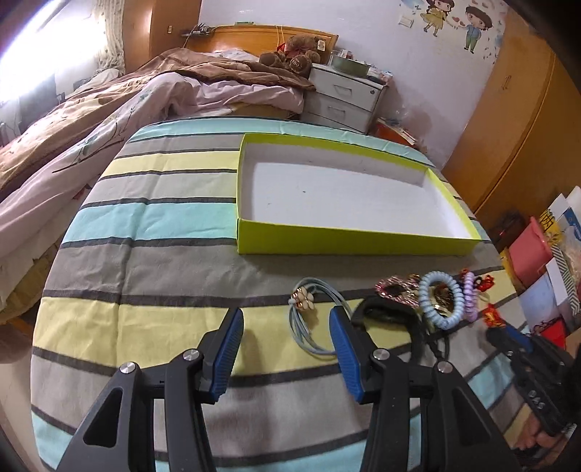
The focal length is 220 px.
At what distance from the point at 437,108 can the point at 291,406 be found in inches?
68.25

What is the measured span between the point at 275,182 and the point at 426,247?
168mm

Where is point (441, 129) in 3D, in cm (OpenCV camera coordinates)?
(106.8, -87.5, 110.2)

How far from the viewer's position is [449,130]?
1.07m

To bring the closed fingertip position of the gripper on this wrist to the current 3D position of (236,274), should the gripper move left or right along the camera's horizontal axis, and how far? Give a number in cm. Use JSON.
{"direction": "left", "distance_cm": 3.7}

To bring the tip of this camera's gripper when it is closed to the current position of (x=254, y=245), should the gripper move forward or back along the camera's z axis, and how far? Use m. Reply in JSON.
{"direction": "forward", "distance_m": 0.028}

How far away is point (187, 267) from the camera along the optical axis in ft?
0.49

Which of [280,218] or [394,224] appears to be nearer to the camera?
[280,218]

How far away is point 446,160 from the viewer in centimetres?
123.3

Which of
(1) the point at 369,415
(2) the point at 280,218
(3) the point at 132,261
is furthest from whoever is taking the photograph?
(2) the point at 280,218

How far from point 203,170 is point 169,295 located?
150mm

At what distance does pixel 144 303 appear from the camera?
0.411 ft

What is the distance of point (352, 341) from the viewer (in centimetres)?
8.4

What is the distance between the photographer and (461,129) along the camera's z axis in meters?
1.01

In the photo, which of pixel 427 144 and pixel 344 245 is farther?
pixel 427 144

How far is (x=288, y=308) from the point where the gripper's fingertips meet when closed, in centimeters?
1.7

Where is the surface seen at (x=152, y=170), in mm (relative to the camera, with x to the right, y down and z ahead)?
(-157, -97, 211)

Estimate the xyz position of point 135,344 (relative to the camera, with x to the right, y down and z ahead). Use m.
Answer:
(-0.097, 0.057, 0.108)

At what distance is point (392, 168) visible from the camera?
0.28 m

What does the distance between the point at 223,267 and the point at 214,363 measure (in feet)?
0.30

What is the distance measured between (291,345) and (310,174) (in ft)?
0.62

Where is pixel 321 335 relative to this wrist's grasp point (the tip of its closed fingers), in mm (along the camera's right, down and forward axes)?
(22, 19, 10)

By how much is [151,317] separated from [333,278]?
0.13 meters

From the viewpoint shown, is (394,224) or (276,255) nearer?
(276,255)

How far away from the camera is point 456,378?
0.177ft

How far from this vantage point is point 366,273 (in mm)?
178

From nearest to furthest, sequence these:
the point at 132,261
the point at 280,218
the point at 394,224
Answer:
the point at 132,261, the point at 280,218, the point at 394,224
